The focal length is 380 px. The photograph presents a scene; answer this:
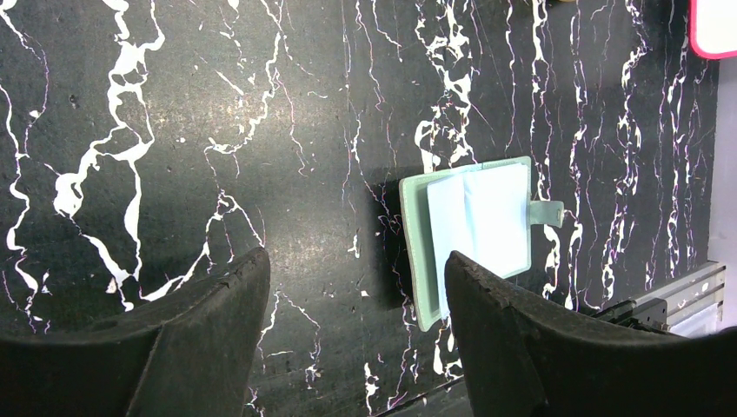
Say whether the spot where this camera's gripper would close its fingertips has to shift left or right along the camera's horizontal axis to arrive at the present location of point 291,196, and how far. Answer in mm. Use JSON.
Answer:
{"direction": "left", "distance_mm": 41}

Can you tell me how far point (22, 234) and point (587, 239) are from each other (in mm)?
457

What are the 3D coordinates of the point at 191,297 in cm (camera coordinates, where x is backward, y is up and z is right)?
(-9.2, -2.1, -4.2)

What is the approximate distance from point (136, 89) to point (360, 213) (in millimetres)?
146

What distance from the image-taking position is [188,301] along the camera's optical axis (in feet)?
0.297

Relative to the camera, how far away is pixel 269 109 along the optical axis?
22.1cm

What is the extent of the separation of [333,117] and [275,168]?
50mm

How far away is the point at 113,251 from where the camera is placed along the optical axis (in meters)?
0.188

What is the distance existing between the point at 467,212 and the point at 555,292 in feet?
0.536

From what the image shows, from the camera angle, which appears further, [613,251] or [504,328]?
[613,251]

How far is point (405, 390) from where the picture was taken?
292mm

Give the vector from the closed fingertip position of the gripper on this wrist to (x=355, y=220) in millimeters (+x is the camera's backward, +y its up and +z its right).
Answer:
(-106, 12, -2)

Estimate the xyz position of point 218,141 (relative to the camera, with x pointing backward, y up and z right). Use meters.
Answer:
(-0.208, 0.039, -0.080)

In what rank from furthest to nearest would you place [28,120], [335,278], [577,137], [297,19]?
[577,137] → [335,278] → [297,19] → [28,120]

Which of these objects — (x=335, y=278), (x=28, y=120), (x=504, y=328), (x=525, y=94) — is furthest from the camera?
(x=525, y=94)

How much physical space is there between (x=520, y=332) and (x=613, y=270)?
43.8cm

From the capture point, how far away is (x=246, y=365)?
4.73 inches

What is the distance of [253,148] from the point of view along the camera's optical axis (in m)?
0.218

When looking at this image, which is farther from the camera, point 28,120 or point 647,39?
point 647,39

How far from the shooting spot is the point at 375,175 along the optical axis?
26.0cm

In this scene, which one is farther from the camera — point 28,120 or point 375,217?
point 375,217

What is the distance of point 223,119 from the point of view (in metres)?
0.208

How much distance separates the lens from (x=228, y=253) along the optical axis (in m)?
0.216

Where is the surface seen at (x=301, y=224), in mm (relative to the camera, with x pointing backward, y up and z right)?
(-237, -8, -38)

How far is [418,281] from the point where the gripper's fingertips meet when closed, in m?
0.109

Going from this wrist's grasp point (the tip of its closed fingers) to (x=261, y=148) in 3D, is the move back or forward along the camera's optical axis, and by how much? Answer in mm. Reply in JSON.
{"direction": "forward", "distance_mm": 70}

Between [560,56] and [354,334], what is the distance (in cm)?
31.1
